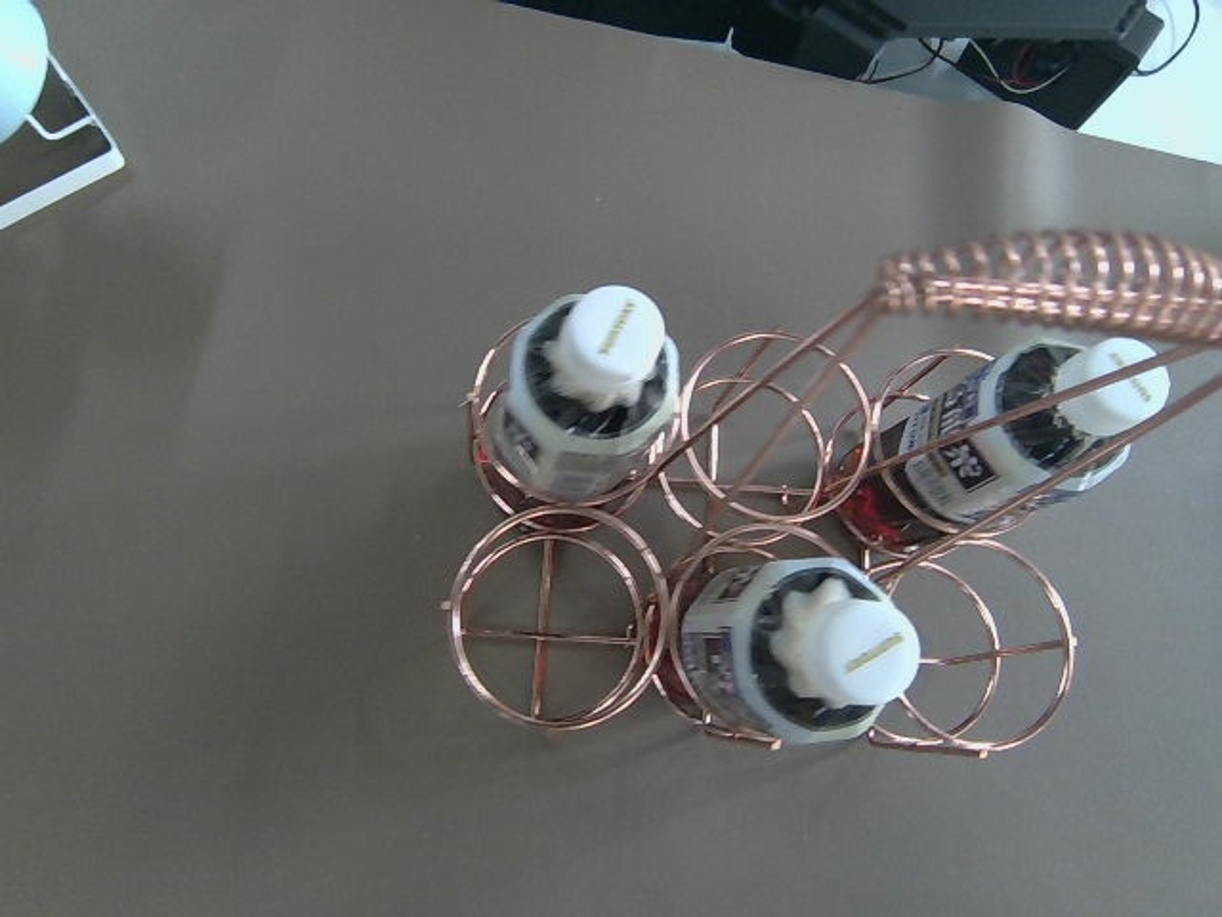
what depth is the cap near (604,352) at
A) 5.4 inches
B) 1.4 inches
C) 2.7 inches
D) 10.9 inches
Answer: D)
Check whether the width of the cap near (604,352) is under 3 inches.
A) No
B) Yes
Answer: B)
